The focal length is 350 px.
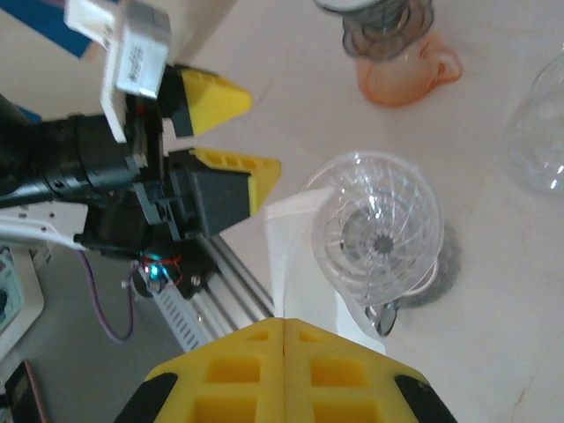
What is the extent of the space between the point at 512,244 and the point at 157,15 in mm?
352

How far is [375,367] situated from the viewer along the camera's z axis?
0.065m

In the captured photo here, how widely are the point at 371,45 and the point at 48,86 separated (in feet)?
1.806

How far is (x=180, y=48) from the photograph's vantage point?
0.695 m

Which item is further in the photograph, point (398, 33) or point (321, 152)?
point (321, 152)

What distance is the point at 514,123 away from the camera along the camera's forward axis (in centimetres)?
35.3

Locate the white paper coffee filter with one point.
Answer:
(295, 264)

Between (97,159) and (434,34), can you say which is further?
(434,34)

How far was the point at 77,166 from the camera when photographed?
0.735ft

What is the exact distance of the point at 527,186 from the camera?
334mm

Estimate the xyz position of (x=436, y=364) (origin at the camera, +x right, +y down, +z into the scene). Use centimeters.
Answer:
(15.3, 14.9, 33.5)

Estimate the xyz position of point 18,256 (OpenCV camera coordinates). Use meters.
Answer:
(-0.553, 0.096, 0.725)

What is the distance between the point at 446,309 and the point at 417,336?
0.130 ft

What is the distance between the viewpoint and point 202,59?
0.637 m

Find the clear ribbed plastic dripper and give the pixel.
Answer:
(380, 231)

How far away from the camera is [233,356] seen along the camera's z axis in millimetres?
71

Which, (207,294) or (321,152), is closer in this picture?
(321,152)

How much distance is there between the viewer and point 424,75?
40.5 cm

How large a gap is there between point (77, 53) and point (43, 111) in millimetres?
120
